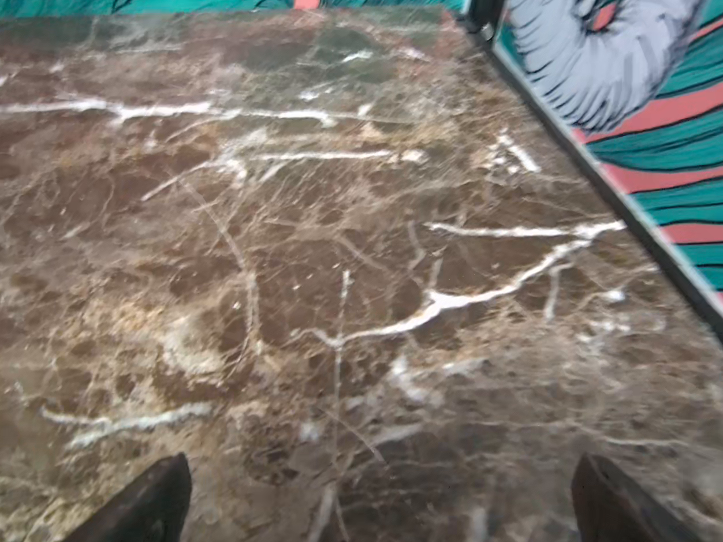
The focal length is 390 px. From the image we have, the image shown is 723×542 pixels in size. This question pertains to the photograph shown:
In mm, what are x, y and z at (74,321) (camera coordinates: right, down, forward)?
(-122, 19, 172)

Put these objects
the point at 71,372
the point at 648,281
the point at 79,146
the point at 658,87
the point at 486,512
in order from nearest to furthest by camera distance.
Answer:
the point at 486,512
the point at 71,372
the point at 648,281
the point at 79,146
the point at 658,87

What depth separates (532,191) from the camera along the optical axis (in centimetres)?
23.2

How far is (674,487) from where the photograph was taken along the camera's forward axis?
143 millimetres

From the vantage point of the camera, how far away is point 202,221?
8.13 inches

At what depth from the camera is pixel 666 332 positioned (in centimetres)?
18.1

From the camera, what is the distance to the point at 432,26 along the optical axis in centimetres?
34.9

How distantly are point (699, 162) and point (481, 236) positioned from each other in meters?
0.17

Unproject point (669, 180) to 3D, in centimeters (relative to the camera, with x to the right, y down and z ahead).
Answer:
(22.3, -6.1, 26.8)

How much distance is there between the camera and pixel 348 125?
26.1 cm

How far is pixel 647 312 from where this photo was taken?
0.19 m

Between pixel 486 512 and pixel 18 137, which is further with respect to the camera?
pixel 18 137

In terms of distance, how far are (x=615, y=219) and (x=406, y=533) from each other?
0.643 ft

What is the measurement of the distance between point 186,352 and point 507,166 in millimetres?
208

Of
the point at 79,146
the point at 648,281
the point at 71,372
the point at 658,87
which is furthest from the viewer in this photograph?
the point at 658,87

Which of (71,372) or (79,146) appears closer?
(71,372)

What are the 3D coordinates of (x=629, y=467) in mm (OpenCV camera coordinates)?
(103, 70, 147)

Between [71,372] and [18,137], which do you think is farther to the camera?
[18,137]

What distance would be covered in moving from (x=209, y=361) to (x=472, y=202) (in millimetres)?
158

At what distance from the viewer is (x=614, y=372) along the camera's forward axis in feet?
0.55

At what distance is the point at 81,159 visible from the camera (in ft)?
0.75

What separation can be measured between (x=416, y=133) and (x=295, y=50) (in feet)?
0.43

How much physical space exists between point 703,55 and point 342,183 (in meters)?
0.24
